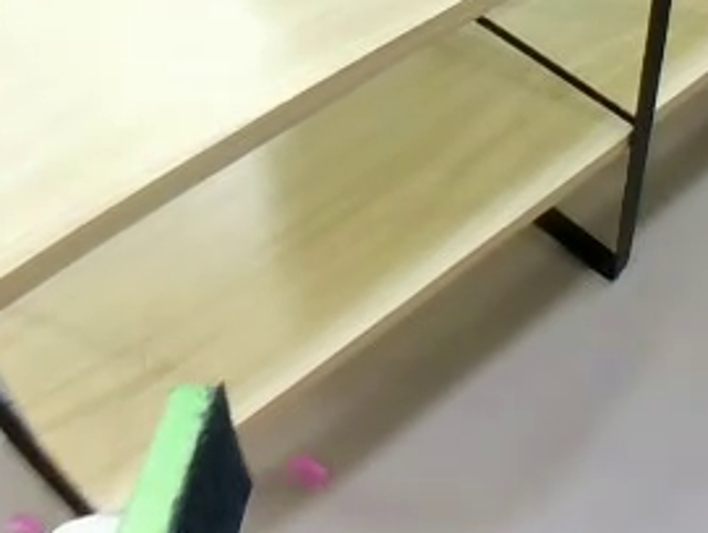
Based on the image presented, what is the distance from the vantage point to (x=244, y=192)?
58.0 centimetres

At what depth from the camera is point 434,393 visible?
667mm

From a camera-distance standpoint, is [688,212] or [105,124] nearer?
[105,124]

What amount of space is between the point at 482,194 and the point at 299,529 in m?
0.252

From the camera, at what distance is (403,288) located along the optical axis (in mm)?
525

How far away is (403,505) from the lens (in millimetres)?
618

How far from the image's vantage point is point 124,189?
34.4 centimetres

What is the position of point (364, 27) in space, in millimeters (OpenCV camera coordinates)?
(3, -98, 384)

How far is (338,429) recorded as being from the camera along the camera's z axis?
65.9 cm

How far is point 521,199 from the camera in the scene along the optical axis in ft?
1.818

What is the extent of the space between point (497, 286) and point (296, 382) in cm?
26.3

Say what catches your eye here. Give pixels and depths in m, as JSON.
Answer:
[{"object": "shelves", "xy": [270, 16], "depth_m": 0.394}]

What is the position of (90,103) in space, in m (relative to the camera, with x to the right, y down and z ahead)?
(-0.109, -0.064, 0.374)

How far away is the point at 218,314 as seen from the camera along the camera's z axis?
20.77 inches

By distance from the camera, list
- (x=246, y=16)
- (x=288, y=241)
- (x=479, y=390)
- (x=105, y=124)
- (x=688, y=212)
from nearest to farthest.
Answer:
(x=105, y=124), (x=246, y=16), (x=288, y=241), (x=479, y=390), (x=688, y=212)

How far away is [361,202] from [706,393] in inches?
11.23

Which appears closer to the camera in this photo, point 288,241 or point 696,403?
point 288,241

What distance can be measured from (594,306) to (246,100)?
40.6 cm
